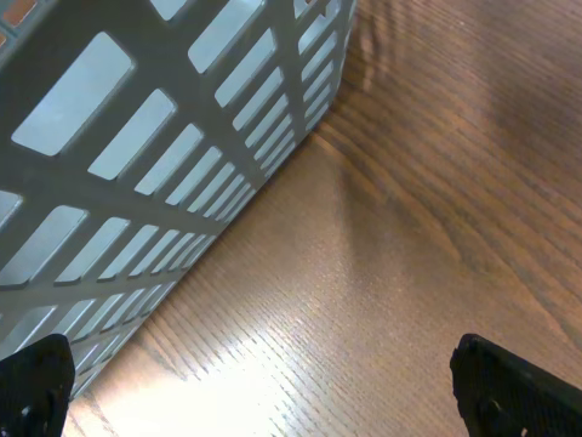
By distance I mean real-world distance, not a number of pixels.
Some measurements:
The direct distance between the spot at pixel (x=460, y=324) and the spot at pixel (x=21, y=97) works out to 0.258 meters.
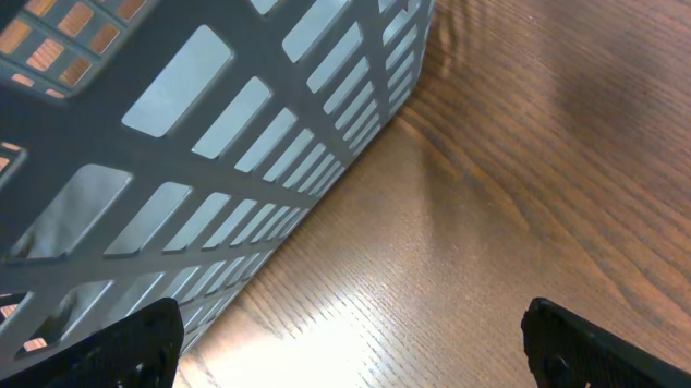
The direct distance between the spot at pixel (x=664, y=77) and the spot at pixel (x=270, y=119) works out to 0.288 meters.
